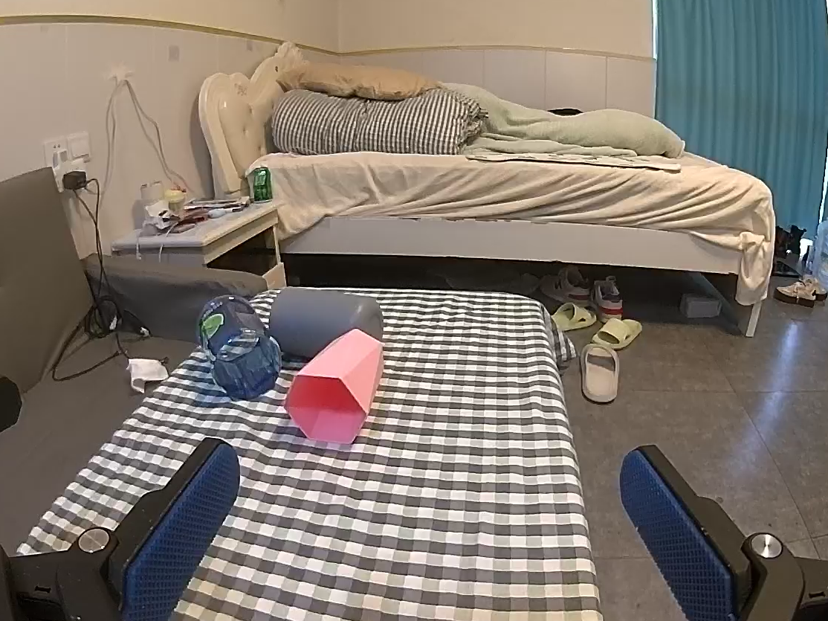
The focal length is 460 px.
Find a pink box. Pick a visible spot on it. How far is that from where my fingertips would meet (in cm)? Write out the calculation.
Where the fingertips would meet: at (433, 437), depth ~ 12.9 cm
Pink box: at (331, 394), depth ~ 33.4 cm
Ahead = object depth - fingertip depth = 33.4 - 12.9 = 20.5 cm
Right of the fingertips ~ -7.5 cm
Down from the fingertips ~ 2.6 cm
Distance = sqrt(ahead**2 + right**2 + down**2) = sqrt(20.5**2 + (-7.5)**2 + 2.6**2) = 22.0 cm
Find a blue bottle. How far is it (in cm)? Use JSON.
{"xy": [244, 357], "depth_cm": 38.9}
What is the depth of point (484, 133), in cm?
193.9
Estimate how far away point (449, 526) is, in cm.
27.4
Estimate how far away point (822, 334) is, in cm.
148.8
